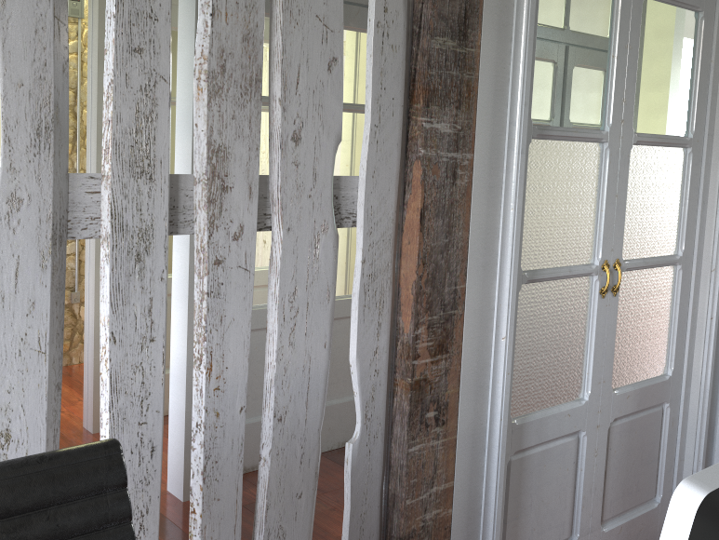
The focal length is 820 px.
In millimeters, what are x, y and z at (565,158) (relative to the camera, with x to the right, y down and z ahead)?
(605, -325, 2378)

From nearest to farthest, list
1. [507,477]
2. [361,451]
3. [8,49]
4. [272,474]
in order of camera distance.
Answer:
[8,49] < [272,474] < [361,451] < [507,477]

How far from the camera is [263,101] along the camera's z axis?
343cm

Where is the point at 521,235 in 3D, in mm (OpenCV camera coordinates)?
(450, -97, 2274)

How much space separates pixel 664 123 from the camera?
269cm

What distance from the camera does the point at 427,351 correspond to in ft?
6.69

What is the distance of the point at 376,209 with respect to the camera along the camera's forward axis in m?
1.92

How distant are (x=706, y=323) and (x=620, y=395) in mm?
497

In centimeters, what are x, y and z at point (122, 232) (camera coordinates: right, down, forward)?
(-44, -7, 153)

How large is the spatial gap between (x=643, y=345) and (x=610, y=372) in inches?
8.7

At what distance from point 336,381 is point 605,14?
7.16ft

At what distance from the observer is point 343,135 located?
5.01 meters

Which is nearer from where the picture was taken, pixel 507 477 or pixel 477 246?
pixel 477 246

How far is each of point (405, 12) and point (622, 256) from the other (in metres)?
1.20

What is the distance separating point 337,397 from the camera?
156 inches

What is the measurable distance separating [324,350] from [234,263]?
1.06 ft

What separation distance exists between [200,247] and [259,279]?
295 cm

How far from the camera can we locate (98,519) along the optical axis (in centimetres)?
121

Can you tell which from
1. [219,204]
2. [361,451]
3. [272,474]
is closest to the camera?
[219,204]

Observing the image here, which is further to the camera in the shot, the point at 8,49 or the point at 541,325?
the point at 541,325

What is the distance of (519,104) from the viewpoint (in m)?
2.09

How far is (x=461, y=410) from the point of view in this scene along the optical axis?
2.15 metres

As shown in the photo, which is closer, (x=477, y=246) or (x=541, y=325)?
(x=477, y=246)
